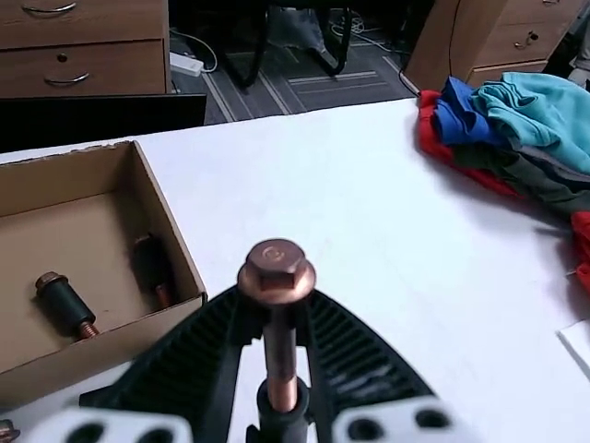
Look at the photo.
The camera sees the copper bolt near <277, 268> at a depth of 0.115 m.
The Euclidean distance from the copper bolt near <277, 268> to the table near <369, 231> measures 0.281 m.
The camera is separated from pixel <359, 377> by 0.090 m.
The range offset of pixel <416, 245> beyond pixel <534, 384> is 0.068 m.
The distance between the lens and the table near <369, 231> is 0.387 m.
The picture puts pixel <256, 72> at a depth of 1.606 m.
